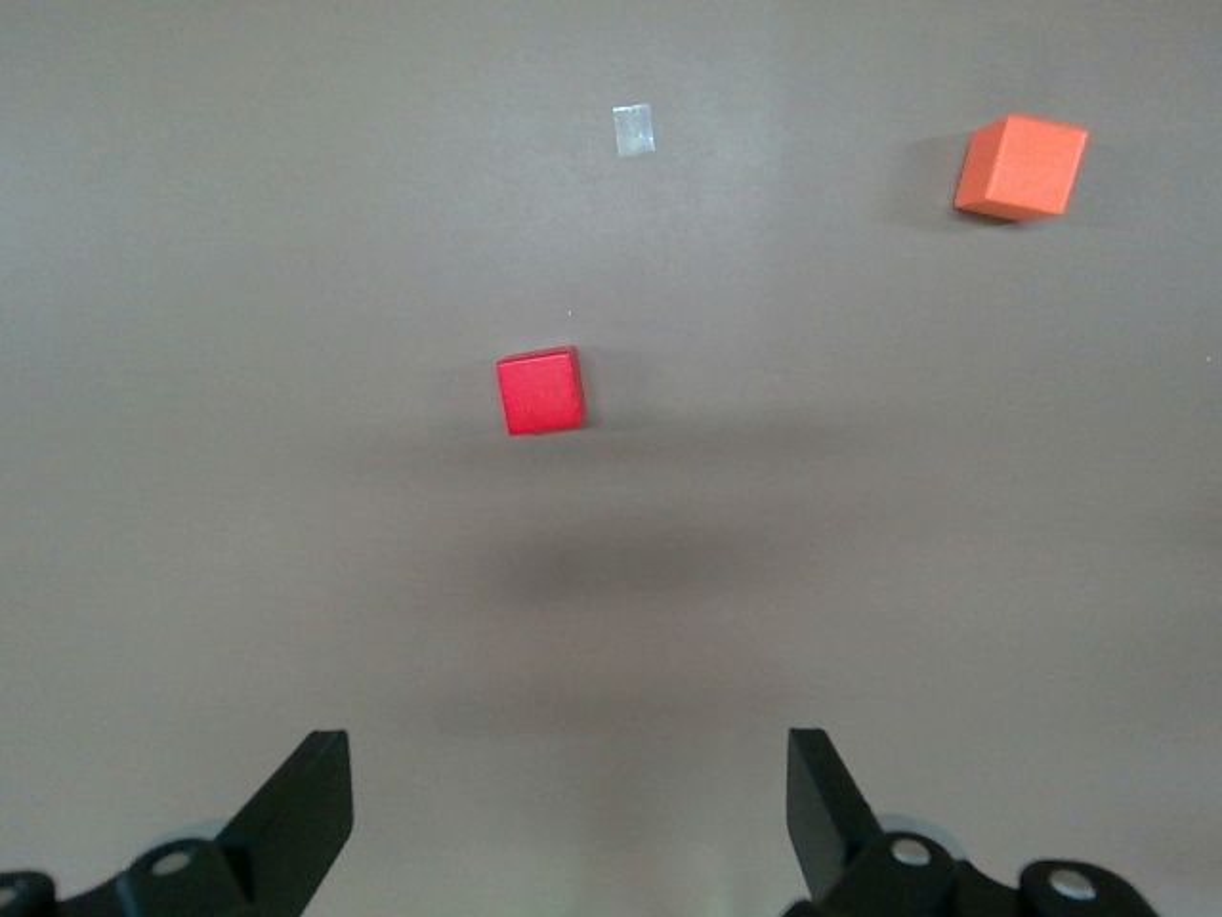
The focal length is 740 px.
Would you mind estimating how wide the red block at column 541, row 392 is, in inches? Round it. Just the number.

2

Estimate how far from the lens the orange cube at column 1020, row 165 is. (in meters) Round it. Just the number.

0.44

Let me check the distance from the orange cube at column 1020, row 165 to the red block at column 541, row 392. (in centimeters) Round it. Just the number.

32

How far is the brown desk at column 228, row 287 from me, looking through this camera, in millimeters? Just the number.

513

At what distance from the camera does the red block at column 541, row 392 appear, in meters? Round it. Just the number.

0.48

